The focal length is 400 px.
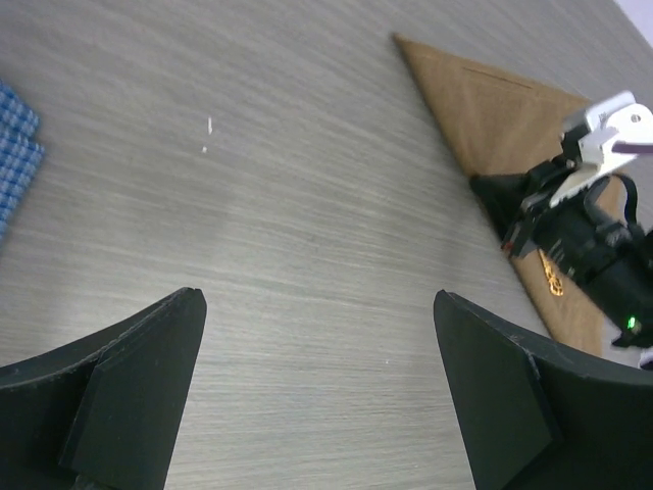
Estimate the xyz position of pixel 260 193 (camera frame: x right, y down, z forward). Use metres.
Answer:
(-0.052, -0.042, 0.314)

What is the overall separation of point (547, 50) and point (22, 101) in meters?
0.53

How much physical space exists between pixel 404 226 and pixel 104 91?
0.27 meters

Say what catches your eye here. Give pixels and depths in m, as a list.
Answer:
- napkin (490,102): 0.435 m

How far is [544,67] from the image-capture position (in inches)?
18.95

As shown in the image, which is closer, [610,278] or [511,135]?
[610,278]

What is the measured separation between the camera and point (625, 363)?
69.3 centimetres

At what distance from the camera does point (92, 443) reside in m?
0.08

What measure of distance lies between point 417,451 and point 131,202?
39.3cm

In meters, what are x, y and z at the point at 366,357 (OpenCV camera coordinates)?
(0.038, 0.108, 0.392)

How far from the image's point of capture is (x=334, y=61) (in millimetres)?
332

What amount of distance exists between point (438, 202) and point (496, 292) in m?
0.15

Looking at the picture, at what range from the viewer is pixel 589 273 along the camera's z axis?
308 millimetres

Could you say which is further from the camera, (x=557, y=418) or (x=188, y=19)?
(x=188, y=19)

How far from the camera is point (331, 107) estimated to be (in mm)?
336

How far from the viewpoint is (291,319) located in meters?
0.34

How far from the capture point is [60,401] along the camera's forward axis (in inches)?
2.66

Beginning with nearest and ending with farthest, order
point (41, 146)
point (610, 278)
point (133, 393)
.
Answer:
point (133, 393) < point (41, 146) < point (610, 278)
